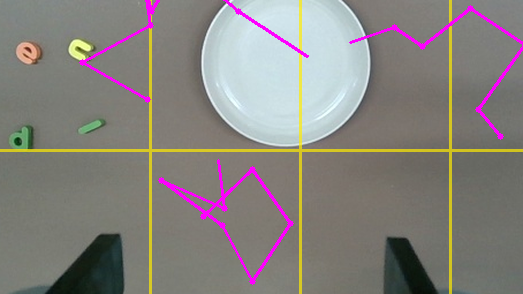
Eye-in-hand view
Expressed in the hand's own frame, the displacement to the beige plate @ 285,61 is one centimetre to the right, four centimetres up and thirty-nine centimetres forward.
